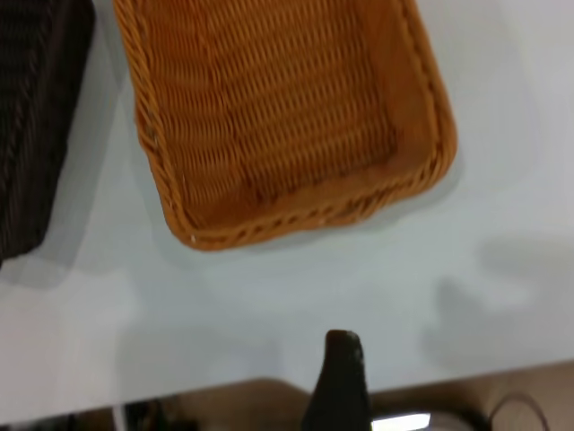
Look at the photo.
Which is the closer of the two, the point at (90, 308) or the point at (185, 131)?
point at (185, 131)

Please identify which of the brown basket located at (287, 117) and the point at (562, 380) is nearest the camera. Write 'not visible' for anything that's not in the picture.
point at (562, 380)

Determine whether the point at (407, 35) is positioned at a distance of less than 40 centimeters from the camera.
Yes

